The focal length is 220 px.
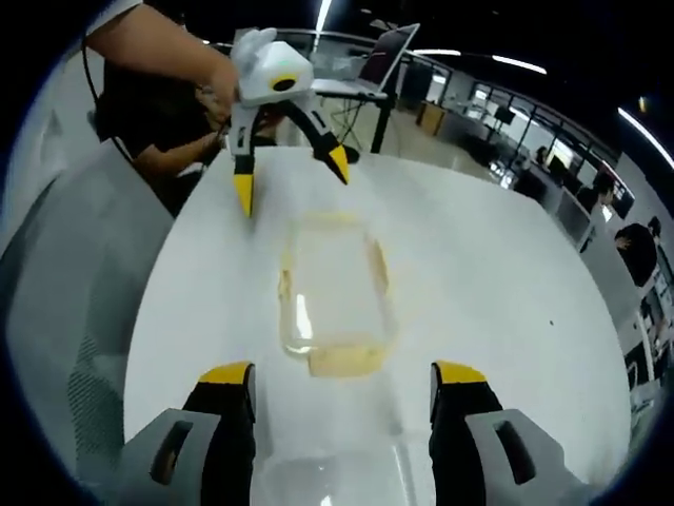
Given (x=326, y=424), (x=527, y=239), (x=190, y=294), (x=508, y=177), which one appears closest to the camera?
(x=326, y=424)

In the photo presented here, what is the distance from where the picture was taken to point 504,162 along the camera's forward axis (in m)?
3.010

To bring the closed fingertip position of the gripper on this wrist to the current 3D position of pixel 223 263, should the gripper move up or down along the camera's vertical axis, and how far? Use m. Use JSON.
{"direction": "up", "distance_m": 0.052}

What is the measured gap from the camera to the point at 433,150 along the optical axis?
9.815ft

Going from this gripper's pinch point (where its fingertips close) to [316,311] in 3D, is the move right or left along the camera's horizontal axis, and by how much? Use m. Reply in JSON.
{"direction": "left", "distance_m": 0.034}

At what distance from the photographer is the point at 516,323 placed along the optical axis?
0.780 feet

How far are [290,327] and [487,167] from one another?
14.763 feet

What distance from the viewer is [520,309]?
0.256m

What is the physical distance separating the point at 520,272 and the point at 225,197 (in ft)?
1.731

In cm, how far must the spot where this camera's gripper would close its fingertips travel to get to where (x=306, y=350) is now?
7.2

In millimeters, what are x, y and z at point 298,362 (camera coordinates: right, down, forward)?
(-36, 88, 175)

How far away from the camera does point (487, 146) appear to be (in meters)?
3.229

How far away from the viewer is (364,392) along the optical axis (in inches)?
6.50

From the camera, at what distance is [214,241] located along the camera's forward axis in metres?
0.245

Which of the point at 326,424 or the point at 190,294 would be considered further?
the point at 190,294

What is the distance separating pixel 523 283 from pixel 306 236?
0.377 m

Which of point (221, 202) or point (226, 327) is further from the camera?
point (221, 202)

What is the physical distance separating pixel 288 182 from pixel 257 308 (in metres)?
0.233

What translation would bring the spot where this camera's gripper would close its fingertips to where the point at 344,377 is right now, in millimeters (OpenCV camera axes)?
(-7, 45, 44)

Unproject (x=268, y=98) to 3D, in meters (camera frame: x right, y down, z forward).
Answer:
(-0.075, -0.167, 0.179)

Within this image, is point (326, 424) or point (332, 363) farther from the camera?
point (332, 363)

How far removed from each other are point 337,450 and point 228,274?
0.200 m

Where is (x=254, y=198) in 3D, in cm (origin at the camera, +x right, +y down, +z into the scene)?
(-13.0, -9.3, 31.3)

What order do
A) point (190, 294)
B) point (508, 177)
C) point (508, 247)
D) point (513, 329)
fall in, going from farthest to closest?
point (508, 177), point (508, 247), point (513, 329), point (190, 294)

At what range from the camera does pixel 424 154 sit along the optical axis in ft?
9.021

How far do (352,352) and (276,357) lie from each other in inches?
2.63

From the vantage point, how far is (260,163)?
1.288 feet
